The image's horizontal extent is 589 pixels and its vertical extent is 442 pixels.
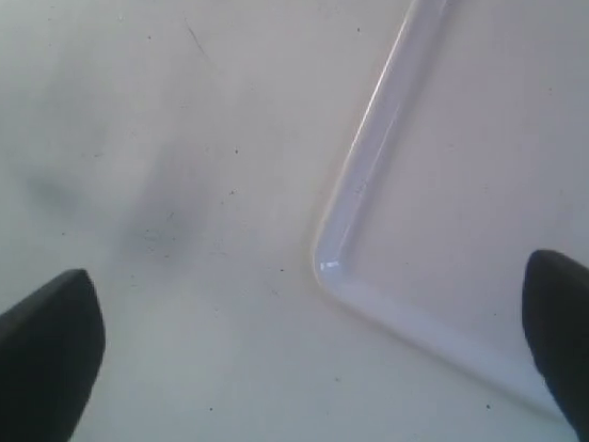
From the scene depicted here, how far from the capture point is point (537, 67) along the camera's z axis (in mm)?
305

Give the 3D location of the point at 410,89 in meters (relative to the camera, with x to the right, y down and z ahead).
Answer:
(0.073, -0.084, 0.330)

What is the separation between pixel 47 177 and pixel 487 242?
0.34 meters

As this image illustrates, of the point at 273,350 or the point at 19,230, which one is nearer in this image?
the point at 273,350

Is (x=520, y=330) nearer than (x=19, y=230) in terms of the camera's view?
Yes

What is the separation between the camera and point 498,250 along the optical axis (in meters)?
0.31

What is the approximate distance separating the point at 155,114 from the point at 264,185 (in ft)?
0.35

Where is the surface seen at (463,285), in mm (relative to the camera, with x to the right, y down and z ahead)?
(101, 38, 318)

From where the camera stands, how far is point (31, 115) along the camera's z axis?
441mm

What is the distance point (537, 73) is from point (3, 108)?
1.372 ft

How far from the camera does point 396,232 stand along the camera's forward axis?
0.33 metres

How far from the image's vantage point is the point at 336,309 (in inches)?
13.56

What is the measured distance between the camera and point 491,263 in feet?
1.02

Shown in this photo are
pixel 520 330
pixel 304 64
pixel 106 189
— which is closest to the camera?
pixel 520 330

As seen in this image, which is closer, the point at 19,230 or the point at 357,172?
the point at 357,172

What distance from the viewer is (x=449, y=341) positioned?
32.0 cm

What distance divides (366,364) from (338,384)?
23 mm

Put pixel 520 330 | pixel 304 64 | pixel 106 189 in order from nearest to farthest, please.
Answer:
pixel 520 330
pixel 304 64
pixel 106 189

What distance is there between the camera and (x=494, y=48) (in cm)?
31.3

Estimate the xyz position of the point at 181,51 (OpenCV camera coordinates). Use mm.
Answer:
(-85, -127, 391)

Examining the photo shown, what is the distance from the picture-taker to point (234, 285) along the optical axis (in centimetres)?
37.2

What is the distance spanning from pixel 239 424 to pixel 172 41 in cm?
28.1

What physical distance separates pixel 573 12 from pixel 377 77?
117 mm
